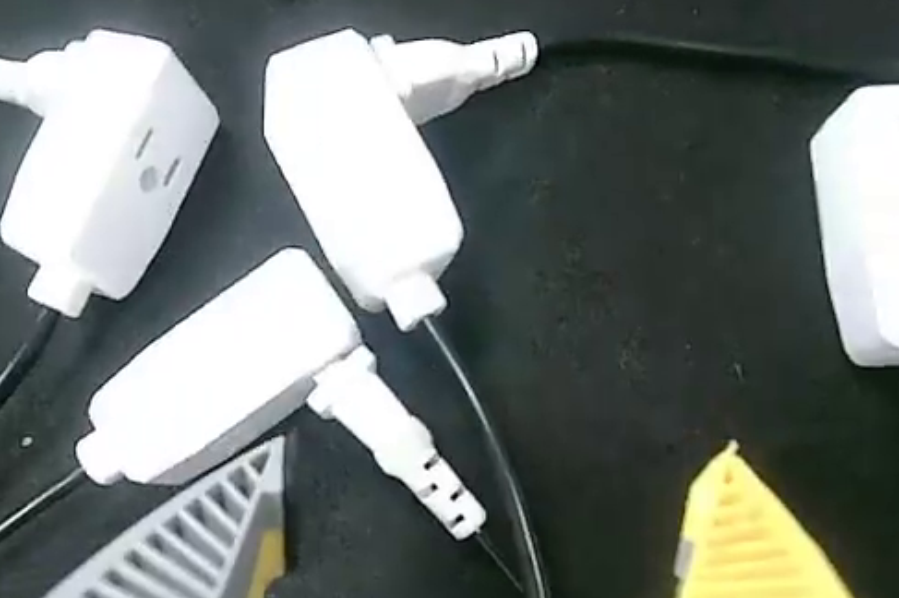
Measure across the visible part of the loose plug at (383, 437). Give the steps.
Real size ≈ 3.9 cm
Edges: (332, 369), (461, 540)
Size in pixels = √((461 − 332)² + (540 − 369)²) = 214 px
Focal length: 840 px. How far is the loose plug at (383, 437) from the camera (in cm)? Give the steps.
Depth = focal length × real size / size in pixels = 840 × 3.9 / 214 = 15.3 cm
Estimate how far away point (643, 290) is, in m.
0.169
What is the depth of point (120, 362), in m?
0.179
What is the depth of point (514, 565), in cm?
15.8
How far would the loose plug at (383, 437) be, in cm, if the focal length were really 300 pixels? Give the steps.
Depth = focal length × real size / size in pixels = 300 × 3.9 / 214 = 5.5 cm
